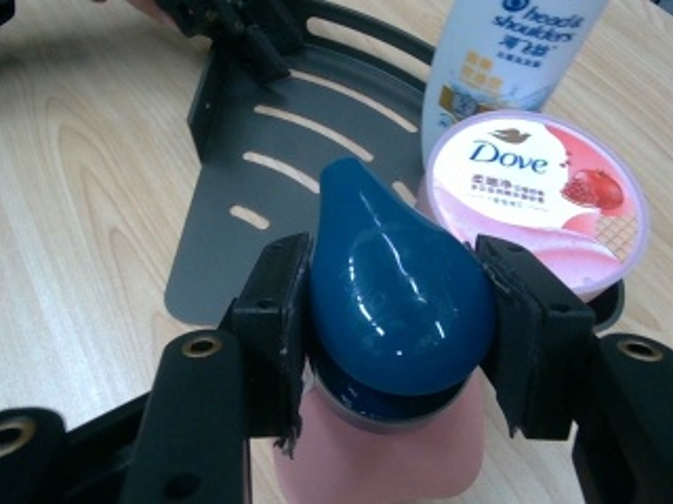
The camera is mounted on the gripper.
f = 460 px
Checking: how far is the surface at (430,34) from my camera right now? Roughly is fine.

35 centimetres

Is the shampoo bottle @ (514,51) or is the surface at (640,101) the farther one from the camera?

the surface at (640,101)

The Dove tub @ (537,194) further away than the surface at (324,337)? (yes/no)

yes

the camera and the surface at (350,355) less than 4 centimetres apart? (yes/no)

no

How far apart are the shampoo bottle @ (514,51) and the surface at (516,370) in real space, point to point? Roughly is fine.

16 centimetres

